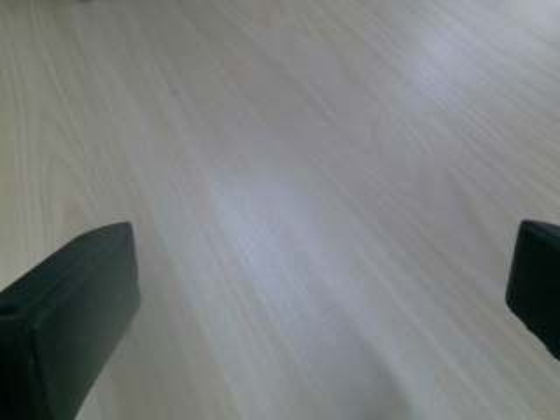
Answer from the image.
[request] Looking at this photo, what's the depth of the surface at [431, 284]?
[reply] The surface at [431, 284] sits about 17.0 cm away.
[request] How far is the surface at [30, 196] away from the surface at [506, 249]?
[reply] ~24.3 cm
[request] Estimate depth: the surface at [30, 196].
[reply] The surface at [30, 196] sits about 20.2 cm away.
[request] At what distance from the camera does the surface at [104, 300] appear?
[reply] Around 7.7 cm.
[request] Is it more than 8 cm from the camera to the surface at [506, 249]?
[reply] Yes.
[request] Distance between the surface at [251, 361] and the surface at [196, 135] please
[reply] Estimated: 13.1 cm.
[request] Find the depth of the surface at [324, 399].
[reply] Roughly 14.6 cm.
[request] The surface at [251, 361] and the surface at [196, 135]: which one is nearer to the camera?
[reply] The surface at [251, 361] sits closer.
